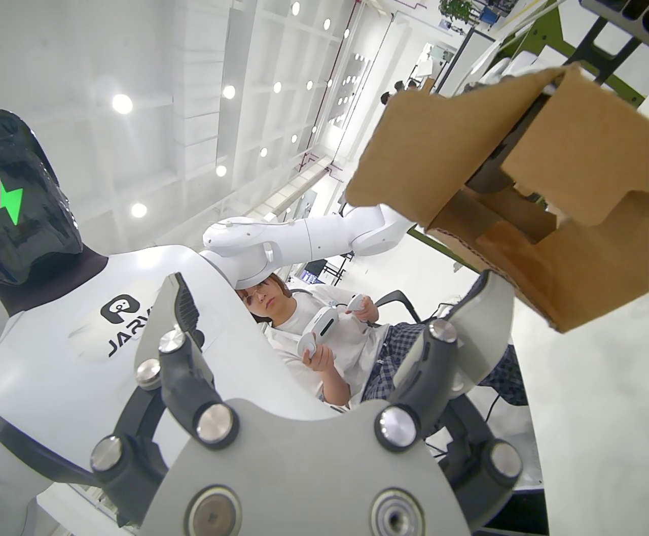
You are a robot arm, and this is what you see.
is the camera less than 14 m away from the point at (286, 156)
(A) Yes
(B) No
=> (A) Yes
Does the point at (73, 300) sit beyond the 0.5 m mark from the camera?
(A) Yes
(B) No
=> (B) No
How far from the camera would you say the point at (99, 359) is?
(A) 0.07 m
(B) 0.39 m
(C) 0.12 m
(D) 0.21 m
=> (D) 0.21 m
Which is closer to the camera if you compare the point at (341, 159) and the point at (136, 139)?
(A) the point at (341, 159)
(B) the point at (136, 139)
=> (B) the point at (136, 139)
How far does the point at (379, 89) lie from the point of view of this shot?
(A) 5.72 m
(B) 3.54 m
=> (A) 5.72 m
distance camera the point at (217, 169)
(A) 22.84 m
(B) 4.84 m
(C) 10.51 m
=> (B) 4.84 m
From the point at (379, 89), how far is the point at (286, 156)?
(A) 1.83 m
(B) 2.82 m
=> (B) 2.82 m
